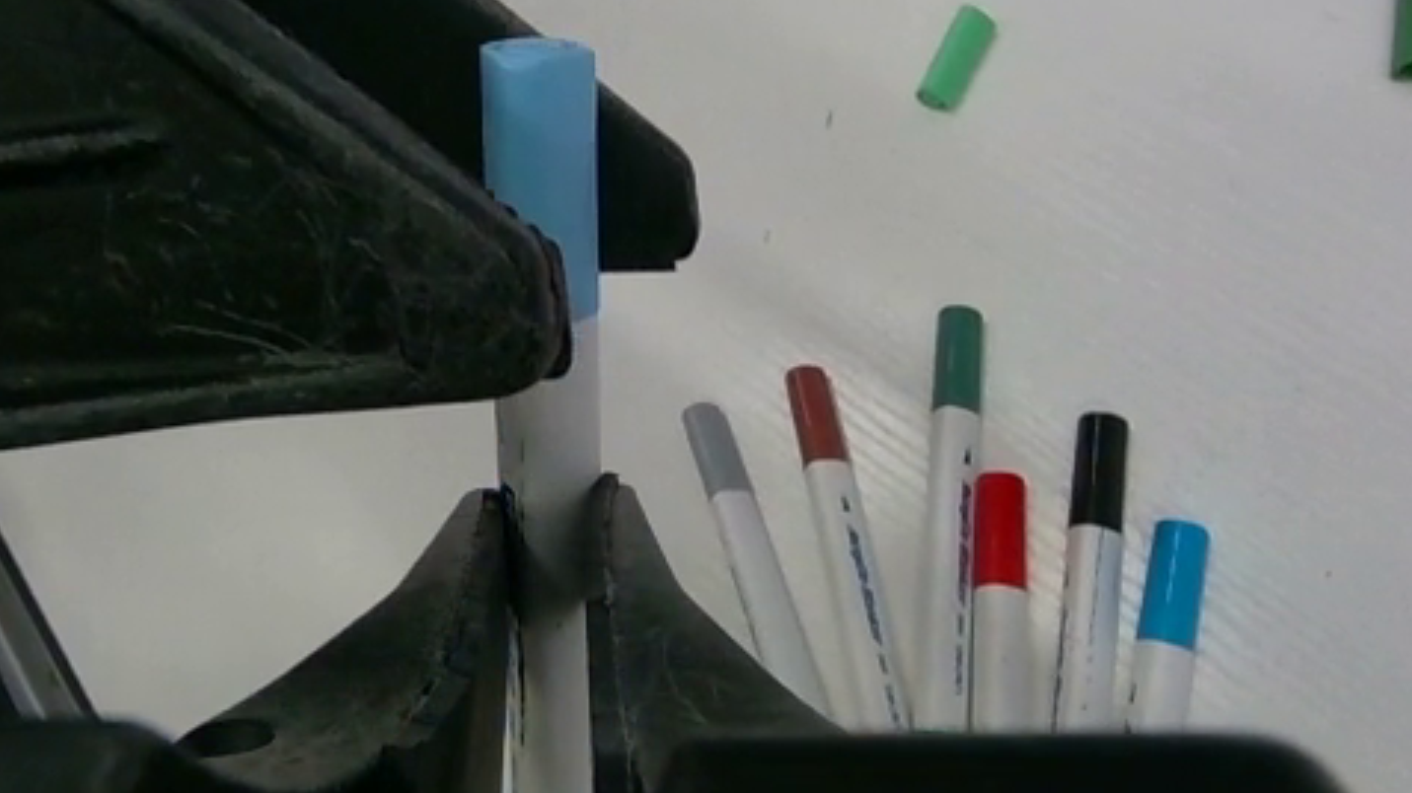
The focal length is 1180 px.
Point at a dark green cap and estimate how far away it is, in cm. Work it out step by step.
Location: (960, 326)
Opposite edges: (957, 306), (957, 403)
Size in the image = 403 - 306 = 97 px
True size: about 2.8 cm
Depth = focal length * true size / size in the image = 1180 * 2.8 / 97 = 34.1 cm
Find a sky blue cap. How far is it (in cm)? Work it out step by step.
Location: (1176, 560)
Opposite edges: (1166, 639), (1184, 523)
Size in the image = sqrt((1184 - 1166)^2 + (639 - 523)^2) = 117 px
True size: about 2.8 cm
Depth = focal length * true size / size in the image = 1180 * 2.8 / 117 = 28.2 cm
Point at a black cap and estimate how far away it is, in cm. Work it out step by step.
Location: (1099, 486)
Opposite edges: (1095, 526), (1105, 414)
Size in the image = sqrt((1105 - 1095)^2 + (526 - 414)^2) = 112 px
True size: about 2.9 cm
Depth = focal length * true size / size in the image = 1180 * 2.9 / 112 = 30.6 cm
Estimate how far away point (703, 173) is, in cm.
39.1
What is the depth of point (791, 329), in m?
0.356
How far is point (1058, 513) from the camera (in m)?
0.302
